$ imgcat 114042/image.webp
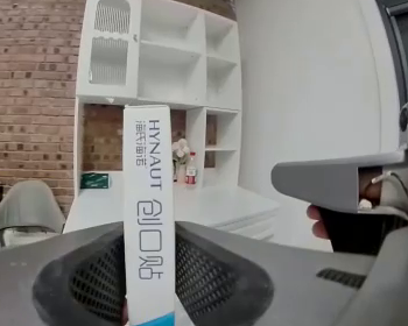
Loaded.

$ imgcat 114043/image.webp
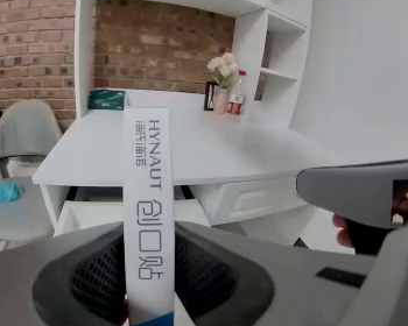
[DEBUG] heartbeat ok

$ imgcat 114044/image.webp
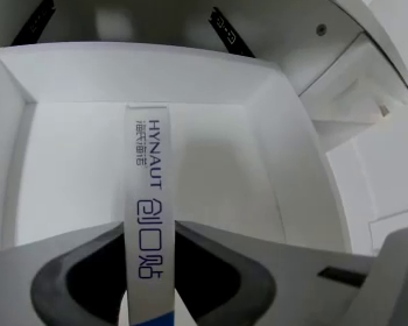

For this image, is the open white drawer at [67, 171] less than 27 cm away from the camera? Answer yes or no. Yes
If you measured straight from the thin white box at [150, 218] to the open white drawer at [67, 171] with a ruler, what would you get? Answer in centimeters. 13.3 cm
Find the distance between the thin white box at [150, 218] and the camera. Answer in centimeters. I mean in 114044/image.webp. 7.6 cm
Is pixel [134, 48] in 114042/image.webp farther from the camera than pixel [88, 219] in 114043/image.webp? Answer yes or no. Yes
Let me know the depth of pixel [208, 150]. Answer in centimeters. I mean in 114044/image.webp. 22.4 cm
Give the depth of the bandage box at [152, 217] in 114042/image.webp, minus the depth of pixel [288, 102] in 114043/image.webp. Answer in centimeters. -82.8 cm
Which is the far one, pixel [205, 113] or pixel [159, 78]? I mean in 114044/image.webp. Pixel [205, 113]
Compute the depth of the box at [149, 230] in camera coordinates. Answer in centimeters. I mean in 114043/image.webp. 7.7 cm
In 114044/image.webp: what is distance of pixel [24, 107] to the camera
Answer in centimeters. 12.9 cm
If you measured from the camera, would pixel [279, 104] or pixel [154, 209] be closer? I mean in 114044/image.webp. Pixel [154, 209]
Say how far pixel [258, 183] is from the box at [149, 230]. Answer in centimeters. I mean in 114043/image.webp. 41.8 cm
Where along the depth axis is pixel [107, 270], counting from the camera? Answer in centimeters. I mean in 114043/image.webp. 7.1 cm
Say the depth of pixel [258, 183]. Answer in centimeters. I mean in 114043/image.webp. 46.3 cm
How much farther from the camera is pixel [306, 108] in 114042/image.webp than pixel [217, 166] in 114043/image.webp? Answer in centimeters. 73.0 cm
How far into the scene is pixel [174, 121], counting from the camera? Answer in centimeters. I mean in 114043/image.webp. 66.7 cm
